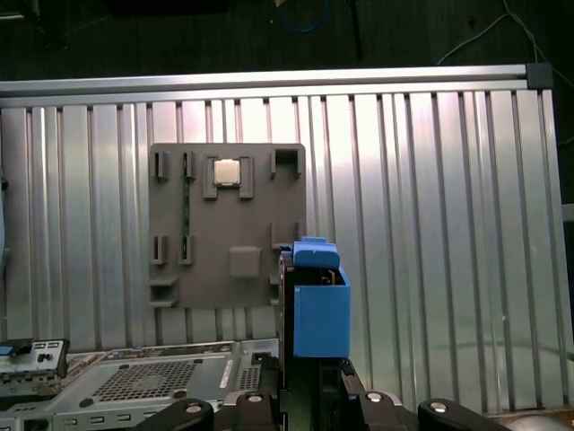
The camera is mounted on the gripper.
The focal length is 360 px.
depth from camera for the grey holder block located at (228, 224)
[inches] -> Close to 18 inches.
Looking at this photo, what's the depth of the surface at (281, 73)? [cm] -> 48 centimeters, roughly.
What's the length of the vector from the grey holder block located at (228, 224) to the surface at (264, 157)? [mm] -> Around 99 millimeters, point to point.
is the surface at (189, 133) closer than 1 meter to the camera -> Yes.
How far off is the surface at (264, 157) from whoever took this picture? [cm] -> Its depth is about 47 centimeters.
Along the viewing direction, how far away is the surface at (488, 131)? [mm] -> The surface at (488, 131) sits about 500 millimeters away.
